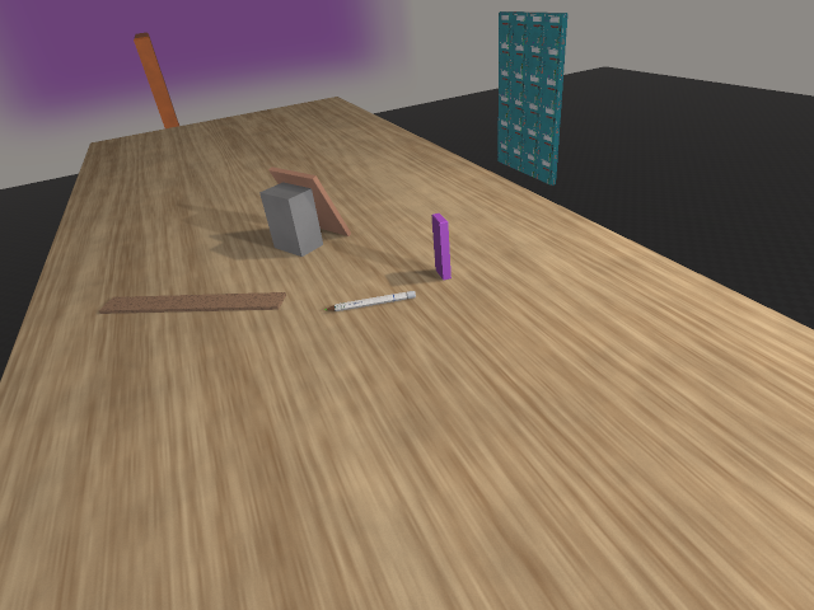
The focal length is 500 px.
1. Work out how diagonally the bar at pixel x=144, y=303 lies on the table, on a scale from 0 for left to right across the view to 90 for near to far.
about 6°
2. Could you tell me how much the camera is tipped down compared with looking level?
about 34°
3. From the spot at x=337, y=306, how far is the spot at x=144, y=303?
about 8.3 in
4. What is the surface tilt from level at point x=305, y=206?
about 90°
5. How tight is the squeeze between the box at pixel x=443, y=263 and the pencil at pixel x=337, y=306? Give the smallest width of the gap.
about 1.5 in
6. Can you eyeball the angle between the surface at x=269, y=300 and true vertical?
about 88°
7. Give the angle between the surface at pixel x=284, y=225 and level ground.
about 90°
